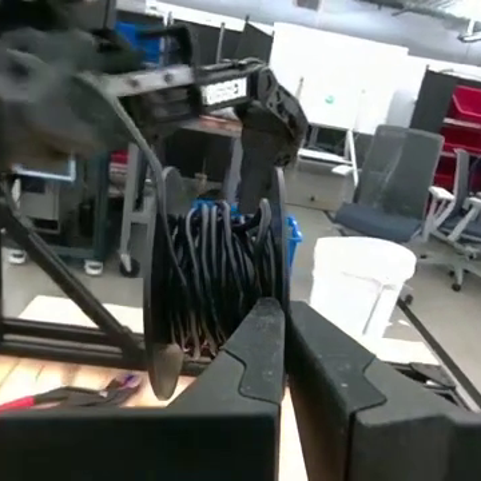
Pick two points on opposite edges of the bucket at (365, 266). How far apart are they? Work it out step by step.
Physical size ~ 37.8 cm
Edge pixels: (313, 283), (400, 290)
Apparent size = sqrt((400 - 313)**2 + (290 - 283)**2) = 87 px
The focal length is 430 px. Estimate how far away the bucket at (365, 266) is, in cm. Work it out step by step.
Distance = focal length * physical size / apparent size = 430 * 37.8 / 87 = 186.8 cm
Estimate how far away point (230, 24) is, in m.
4.462
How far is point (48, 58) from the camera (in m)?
0.208
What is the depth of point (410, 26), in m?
5.126
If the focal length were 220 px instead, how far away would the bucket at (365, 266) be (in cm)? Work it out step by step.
Distance = focal length * physical size / apparent size = 220 * 37.8 / 87 = 95.6 cm
